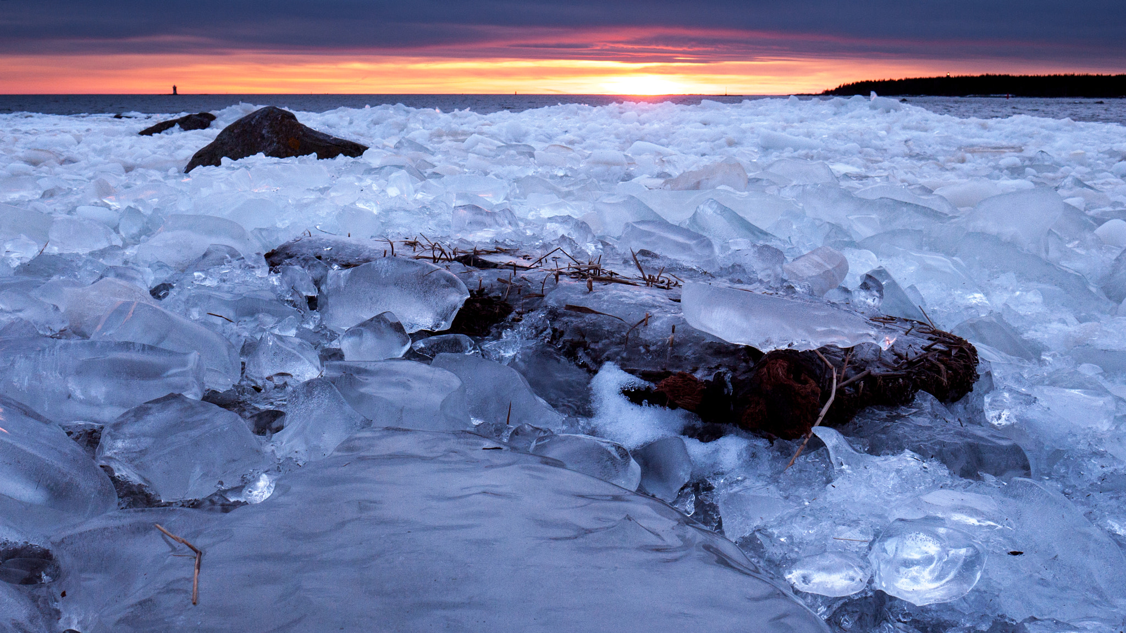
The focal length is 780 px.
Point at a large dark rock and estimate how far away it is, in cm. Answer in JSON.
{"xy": [271, 139], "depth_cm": 466.6}
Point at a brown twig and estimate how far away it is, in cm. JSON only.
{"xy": [818, 416], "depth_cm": 121.0}
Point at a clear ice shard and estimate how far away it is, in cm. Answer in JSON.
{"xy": [775, 319], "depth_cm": 124.0}
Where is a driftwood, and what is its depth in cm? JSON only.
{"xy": [816, 374], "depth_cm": 128.0}
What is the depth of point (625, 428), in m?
1.271
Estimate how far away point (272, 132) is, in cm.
470.1
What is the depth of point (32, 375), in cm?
122.2
